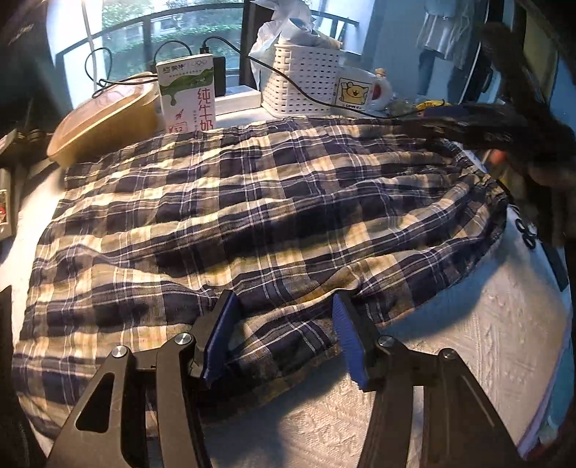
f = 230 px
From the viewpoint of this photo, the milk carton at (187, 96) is 20.3 centimetres away.
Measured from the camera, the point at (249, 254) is 13.9 centimetres away.
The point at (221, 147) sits 19.8 centimetres from the camera.
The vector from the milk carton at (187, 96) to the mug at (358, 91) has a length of 26.1 centimetres.
